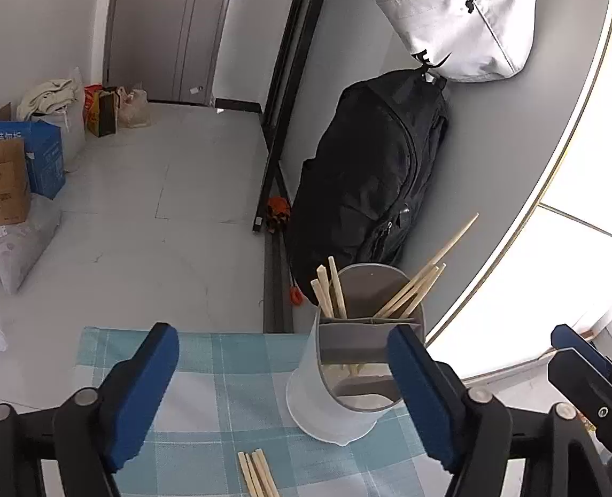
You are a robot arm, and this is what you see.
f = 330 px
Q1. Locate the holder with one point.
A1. (349, 384)

